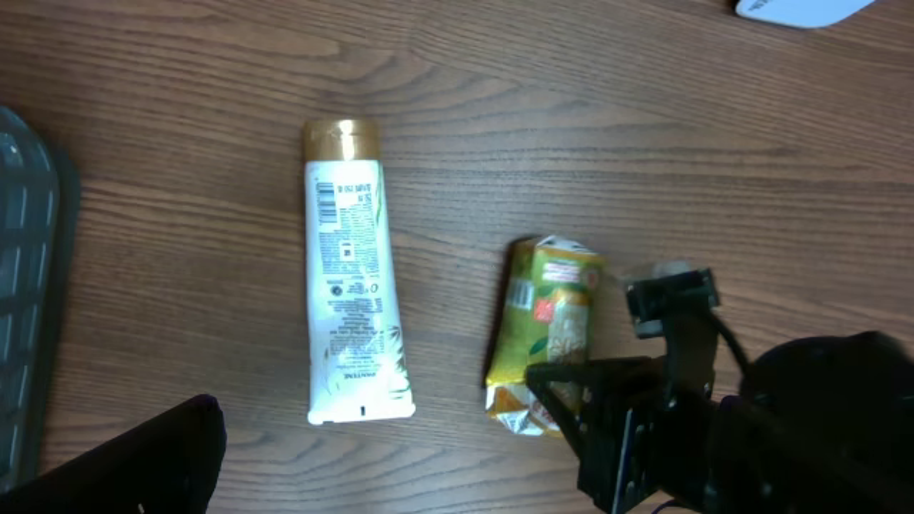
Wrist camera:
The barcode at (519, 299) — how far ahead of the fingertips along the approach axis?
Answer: Around 20.5 cm to go.
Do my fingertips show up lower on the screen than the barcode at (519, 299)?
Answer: Yes.
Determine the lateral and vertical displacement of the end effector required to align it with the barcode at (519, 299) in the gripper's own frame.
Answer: Move 4.2 cm right and 9.4 cm down.
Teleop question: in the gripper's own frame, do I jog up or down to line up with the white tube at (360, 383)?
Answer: Go down.
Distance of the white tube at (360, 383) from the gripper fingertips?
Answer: 24.6 cm.
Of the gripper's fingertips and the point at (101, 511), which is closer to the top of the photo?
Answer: The gripper's fingertips are closer to the top edge than the point at (101, 511).
